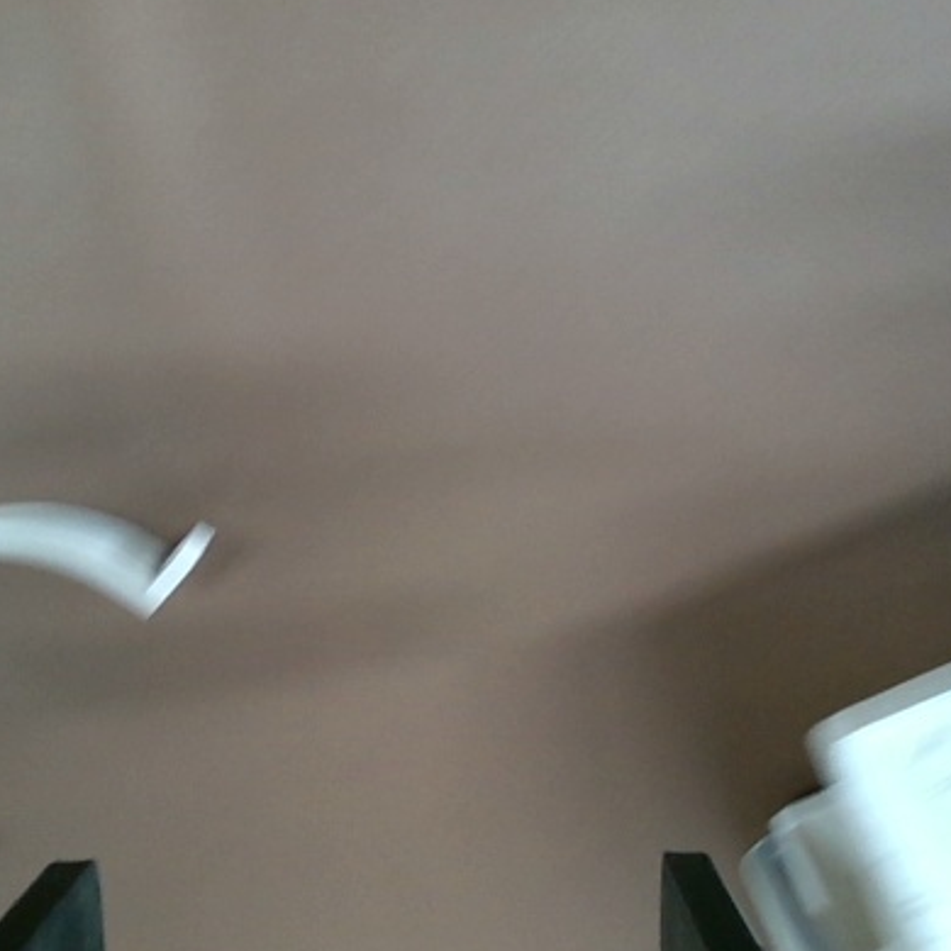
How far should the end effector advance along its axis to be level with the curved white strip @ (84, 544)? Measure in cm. 19.6
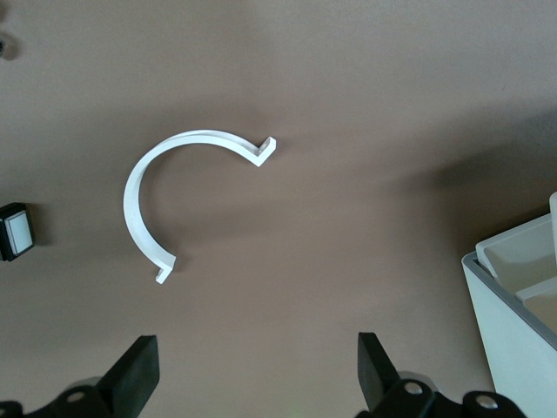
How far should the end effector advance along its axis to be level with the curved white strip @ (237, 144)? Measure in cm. 16.8
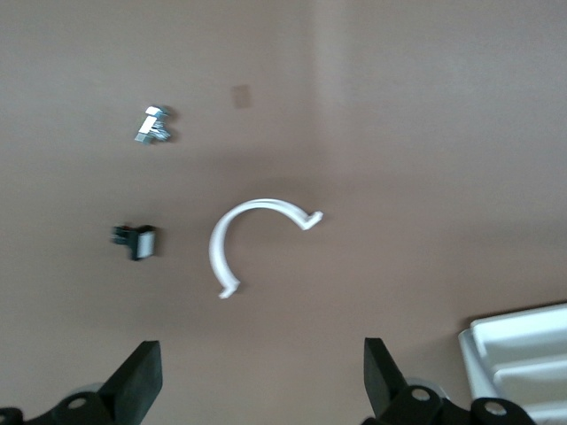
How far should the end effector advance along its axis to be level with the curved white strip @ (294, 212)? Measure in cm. 32.3
